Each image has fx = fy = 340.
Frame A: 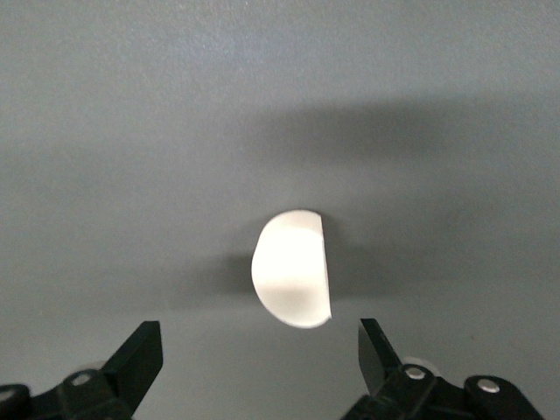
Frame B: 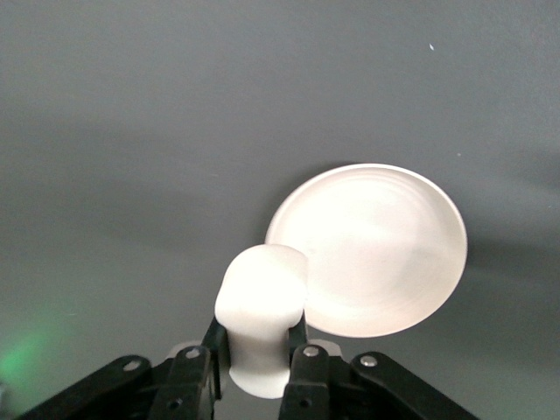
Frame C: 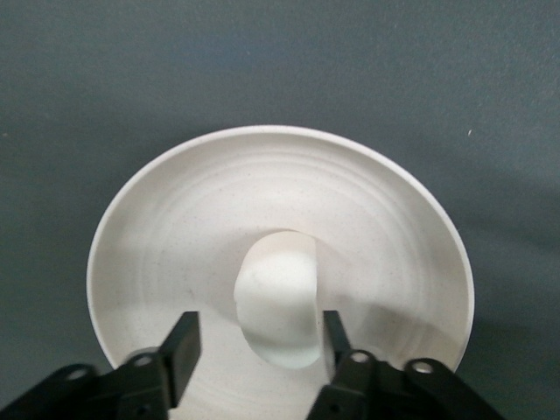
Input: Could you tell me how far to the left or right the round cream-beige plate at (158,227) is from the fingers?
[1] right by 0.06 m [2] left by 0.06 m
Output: 2
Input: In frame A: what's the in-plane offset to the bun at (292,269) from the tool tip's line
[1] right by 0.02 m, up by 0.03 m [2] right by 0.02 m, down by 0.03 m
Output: 1
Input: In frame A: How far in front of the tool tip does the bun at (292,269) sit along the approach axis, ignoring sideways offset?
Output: 0.03 m
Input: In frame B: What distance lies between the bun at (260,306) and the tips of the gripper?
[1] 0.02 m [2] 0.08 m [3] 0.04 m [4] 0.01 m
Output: 3
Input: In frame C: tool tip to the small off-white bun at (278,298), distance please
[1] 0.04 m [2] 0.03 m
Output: 2
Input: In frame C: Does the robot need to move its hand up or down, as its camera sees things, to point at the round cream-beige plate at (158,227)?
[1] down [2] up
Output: 2
